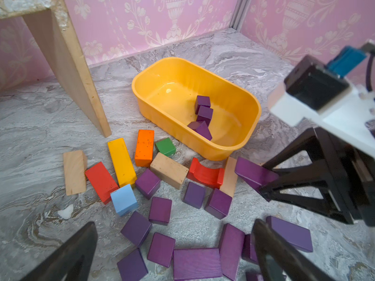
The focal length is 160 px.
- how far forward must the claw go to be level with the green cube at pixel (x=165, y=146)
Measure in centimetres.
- about 19.9 centimetres
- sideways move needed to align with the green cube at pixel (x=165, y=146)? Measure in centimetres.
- left 1.8 centimetres
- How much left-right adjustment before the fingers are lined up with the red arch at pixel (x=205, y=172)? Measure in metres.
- right 0.054 metres
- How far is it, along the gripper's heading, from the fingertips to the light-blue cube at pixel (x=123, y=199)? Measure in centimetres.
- about 10.4 centimetres
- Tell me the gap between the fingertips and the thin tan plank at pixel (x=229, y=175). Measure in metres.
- about 0.210 metres
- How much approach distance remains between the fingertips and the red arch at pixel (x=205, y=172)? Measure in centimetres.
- about 16.2 centimetres
